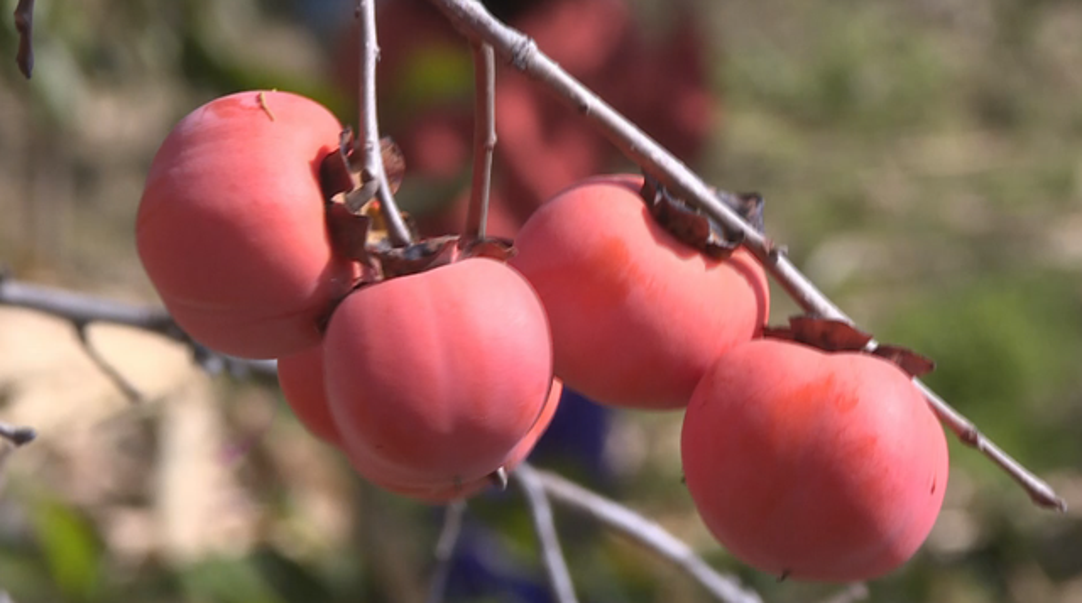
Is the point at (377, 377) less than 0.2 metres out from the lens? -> No
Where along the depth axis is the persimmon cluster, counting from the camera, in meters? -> 0.384
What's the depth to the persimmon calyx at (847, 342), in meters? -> 0.412
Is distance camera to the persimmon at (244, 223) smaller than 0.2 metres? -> No
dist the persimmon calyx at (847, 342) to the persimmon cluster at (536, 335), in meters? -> 0.086
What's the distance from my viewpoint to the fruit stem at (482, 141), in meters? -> 0.424
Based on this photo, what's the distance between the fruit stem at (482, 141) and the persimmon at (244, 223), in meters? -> 0.076
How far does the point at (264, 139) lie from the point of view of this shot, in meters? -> 0.388
